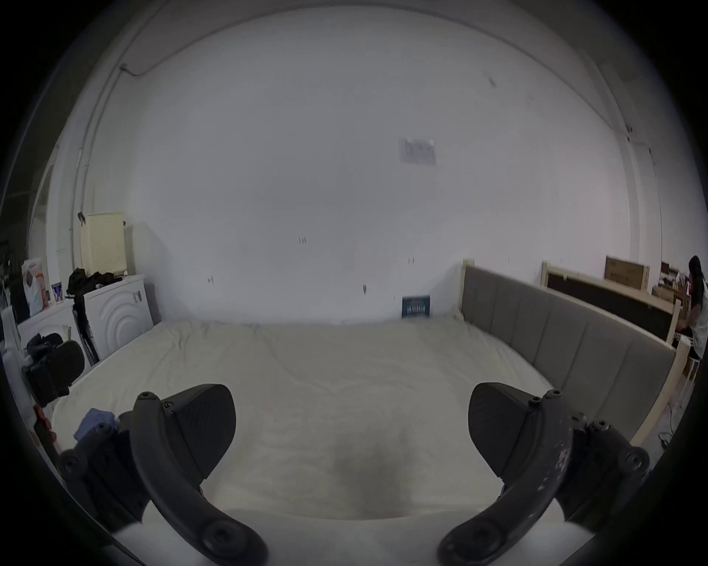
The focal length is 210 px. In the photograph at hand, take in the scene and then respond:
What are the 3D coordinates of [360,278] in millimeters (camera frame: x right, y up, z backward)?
(34, 31, -1175)

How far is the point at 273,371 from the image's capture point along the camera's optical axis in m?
0.695

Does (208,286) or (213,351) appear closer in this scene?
(213,351)

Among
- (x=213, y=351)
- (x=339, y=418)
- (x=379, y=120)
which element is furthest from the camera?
(x=379, y=120)

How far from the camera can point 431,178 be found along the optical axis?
3.488 feet

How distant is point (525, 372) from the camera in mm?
513

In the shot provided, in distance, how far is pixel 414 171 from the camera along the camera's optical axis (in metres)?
1.054

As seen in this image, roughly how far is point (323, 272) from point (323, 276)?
0.028 meters

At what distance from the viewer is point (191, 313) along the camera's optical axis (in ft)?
3.865

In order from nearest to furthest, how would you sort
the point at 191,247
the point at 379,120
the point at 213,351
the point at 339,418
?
1. the point at 339,418
2. the point at 213,351
3. the point at 379,120
4. the point at 191,247

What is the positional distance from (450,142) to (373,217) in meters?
0.705

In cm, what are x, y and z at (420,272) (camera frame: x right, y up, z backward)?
(38.7, 6.5, -118.3)

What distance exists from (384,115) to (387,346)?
1.265 m

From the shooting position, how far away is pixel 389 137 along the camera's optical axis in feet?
3.278

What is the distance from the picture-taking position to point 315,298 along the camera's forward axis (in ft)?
3.895

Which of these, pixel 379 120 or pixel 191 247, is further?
pixel 191 247

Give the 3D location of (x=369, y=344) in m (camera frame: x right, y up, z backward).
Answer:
(0.066, -0.269, -0.900)

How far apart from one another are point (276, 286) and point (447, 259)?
102.2 centimetres

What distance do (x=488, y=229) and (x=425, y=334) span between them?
0.807 meters

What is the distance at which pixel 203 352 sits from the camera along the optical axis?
2.489 ft

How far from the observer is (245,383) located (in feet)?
1.991

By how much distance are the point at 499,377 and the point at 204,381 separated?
1031 millimetres
